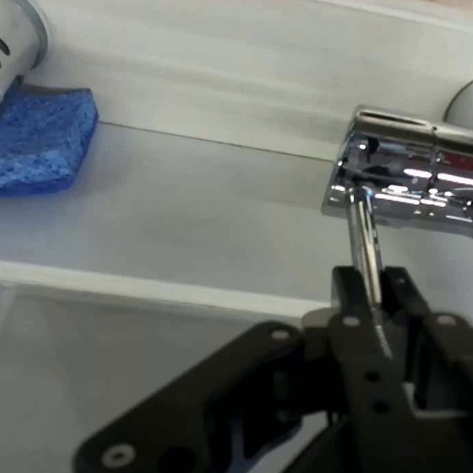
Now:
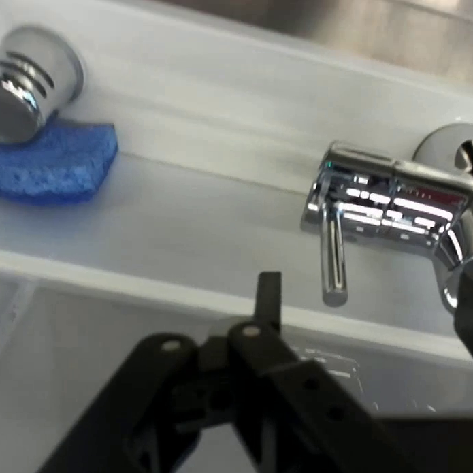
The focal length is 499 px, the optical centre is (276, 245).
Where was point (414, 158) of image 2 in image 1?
[448, 113]
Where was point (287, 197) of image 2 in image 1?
[303, 164]
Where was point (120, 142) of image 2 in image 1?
[99, 110]
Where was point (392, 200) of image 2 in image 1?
[433, 175]
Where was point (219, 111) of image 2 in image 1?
[215, 68]
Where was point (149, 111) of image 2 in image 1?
[131, 71]
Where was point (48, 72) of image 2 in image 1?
[1, 35]
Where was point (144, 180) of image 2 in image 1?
[132, 154]
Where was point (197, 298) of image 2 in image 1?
[204, 298]
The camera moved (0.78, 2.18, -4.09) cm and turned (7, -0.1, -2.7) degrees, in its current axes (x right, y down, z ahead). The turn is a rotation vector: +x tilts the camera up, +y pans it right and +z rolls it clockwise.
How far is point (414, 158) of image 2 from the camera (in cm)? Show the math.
Same point in image 1: (448, 113)
Lens distortion: small
Corrected for the turn = (448, 113) rotated by (-7, 0.1, 2.7) degrees = (449, 184)
Disparity in x = 449 - 414 = 35 px
Pixels from centre = 449 - 276 = 173 px
Depth = (focal length * move right - pixels from centre * move ahead) / disparity = (499 * 0.78 - 173 * (-4.09)) / 35 = (389.22 - (-707.57)) / 35 = 1096.79 / 35 = 31.3 cm
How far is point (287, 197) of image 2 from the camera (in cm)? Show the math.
Same point in image 1: (303, 164)
Lens distortion: small
Corrected for the turn = (303, 164) rotated by (-7, 0.1, 2.7) degrees = (306, 227)
Disparity in y = 227 - 197 = 30 px
Pixels from centre = 227 - 245 = -18 px
Depth = (focal length * move down - pixels from centre * move ahead) / disparity = (499 * 2.18 - (-18) * (-4.09)) / 30 = (1087.82 - 73.62) / 30 = 1014.2 / 30 = 33.8 cm
